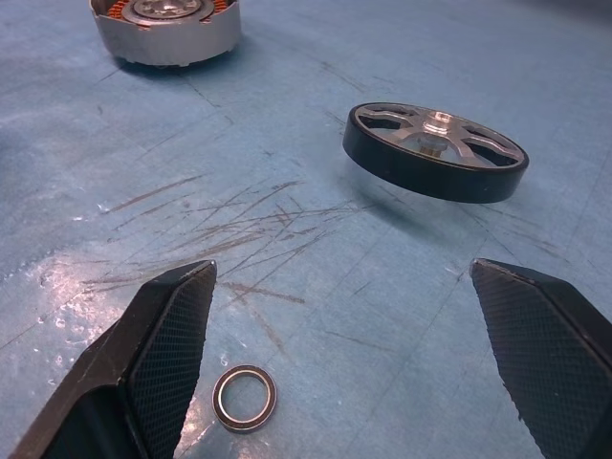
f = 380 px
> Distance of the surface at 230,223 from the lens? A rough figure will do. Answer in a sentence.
The surface at 230,223 sits about 17 centimetres away.
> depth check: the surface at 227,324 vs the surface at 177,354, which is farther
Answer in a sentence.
I'd go with the surface at 227,324.
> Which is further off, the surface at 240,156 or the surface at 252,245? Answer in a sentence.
I think the surface at 240,156.
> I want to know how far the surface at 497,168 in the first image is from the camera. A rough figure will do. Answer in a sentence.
The surface at 497,168 in the first image sits about 15 centimetres away.
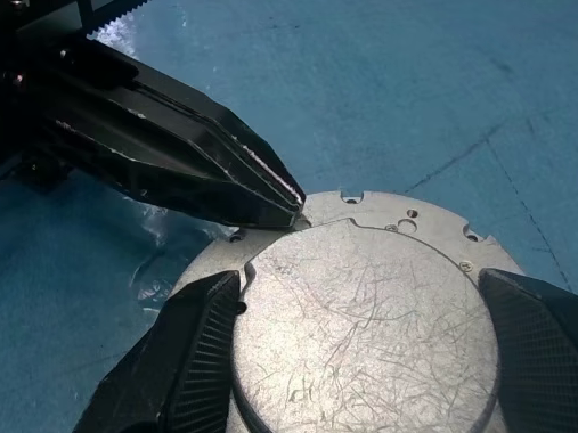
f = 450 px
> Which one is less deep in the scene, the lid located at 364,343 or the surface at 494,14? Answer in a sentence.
The lid located at 364,343 is closer to the camera.
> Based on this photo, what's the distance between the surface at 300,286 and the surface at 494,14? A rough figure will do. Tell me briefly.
approx 23 centimetres
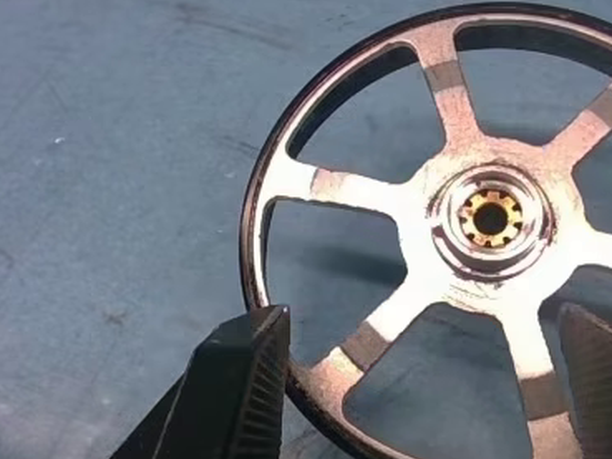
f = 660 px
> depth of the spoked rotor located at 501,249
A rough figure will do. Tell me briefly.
Around 10 centimetres.
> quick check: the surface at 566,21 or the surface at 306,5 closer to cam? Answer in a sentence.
The surface at 566,21 is nearer.
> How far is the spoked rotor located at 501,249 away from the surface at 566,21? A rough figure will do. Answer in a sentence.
I get 4 centimetres.
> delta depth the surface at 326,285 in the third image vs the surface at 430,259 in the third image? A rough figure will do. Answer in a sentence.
My estimate is 3 centimetres.
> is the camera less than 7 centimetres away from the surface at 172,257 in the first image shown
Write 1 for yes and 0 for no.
0
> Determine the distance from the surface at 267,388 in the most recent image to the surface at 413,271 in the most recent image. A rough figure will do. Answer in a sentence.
That's roughly 3 centimetres.
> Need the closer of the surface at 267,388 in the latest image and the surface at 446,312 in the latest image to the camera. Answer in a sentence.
It looks like the surface at 267,388 in the latest image is nearer.
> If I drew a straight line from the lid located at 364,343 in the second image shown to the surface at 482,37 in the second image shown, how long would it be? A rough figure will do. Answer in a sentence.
I get 21 centimetres.
